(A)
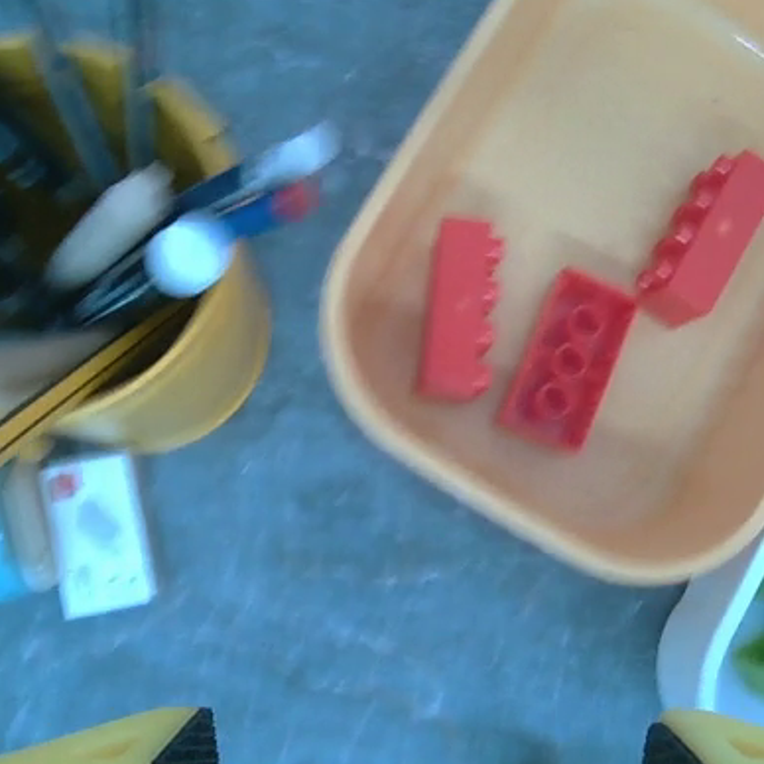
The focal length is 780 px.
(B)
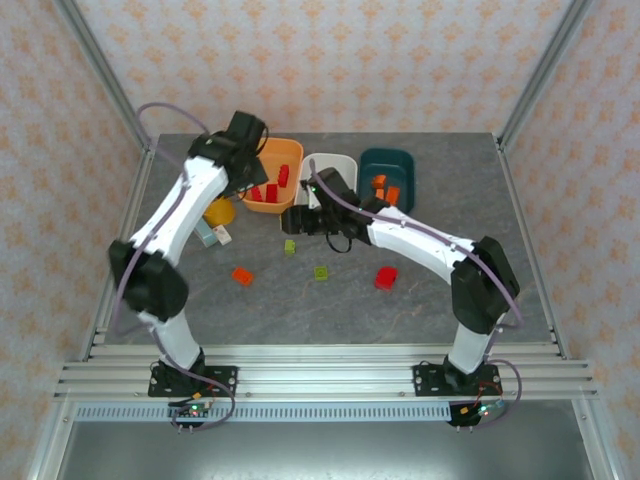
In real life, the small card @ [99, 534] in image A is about 2.2 inches long.
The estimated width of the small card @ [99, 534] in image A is 1.3 inches.
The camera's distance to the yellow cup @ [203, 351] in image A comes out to 8.0 inches.
